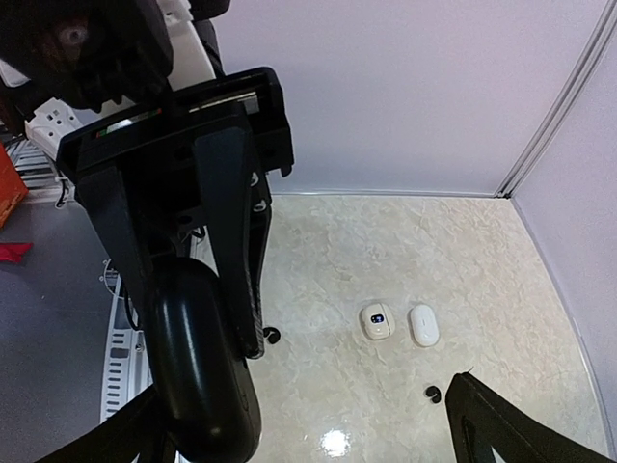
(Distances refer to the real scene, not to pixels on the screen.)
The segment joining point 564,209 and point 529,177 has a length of fourteen centimetres.
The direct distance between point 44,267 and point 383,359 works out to fifty-seven centimetres.
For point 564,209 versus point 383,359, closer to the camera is point 383,359.
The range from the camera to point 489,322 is forty-nine centimetres.
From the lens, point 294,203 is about sixty centimetres away.
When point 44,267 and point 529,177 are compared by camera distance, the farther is point 529,177.
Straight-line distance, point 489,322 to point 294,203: forty-one centimetres.
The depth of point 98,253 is forty-seven centimetres.
